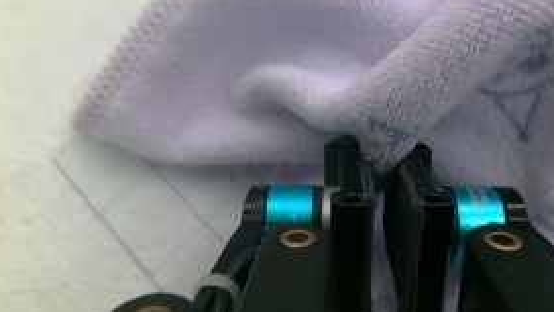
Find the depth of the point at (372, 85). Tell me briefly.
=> It's about 9.0 centimetres away.
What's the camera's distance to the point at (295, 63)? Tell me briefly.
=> I'd say 10.8 centimetres.
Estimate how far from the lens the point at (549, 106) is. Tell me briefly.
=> 8.5 centimetres, roughly.
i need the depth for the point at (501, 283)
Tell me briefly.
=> Approximately 5.8 centimetres.
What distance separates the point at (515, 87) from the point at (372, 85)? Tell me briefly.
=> Approximately 3.1 centimetres.
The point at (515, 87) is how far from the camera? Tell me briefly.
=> 8.6 centimetres, roughly.
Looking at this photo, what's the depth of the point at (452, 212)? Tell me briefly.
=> Close to 7.4 centimetres.
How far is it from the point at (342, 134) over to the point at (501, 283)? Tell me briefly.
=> About 4.8 centimetres, straight-line.
